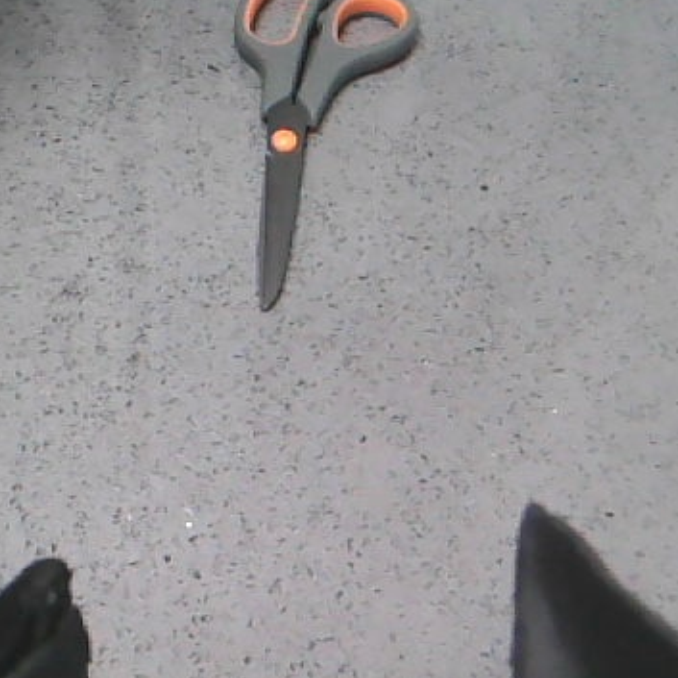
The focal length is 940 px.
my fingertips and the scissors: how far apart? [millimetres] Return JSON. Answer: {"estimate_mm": 324}
